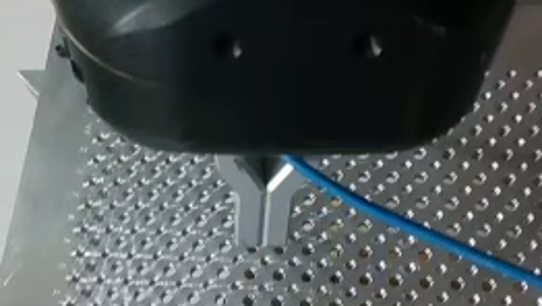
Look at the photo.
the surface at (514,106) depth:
20 in
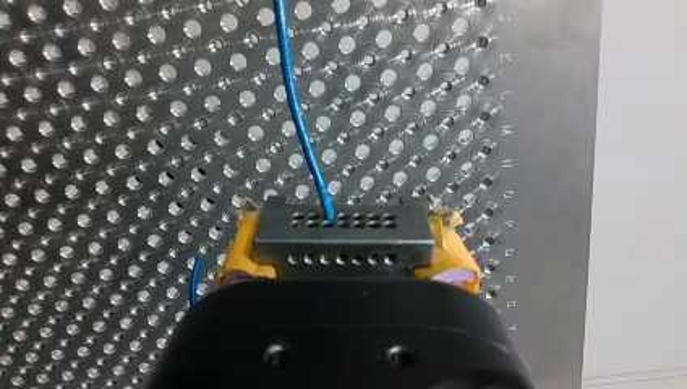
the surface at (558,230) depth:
13 in
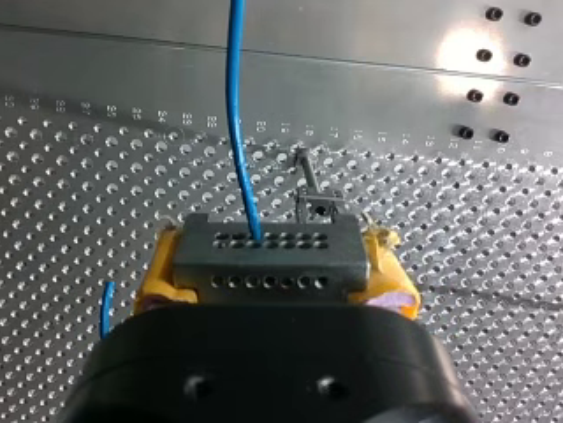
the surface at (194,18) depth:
17 in
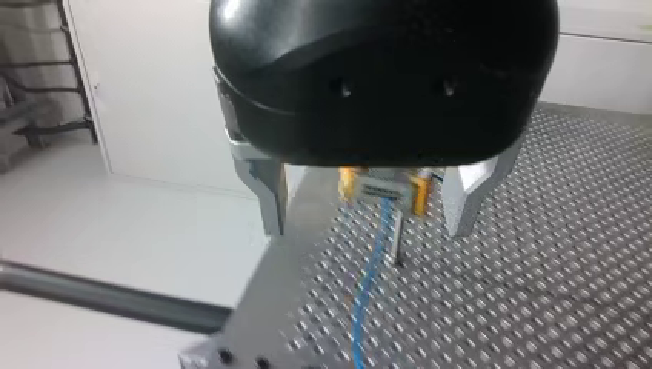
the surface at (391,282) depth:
18 in
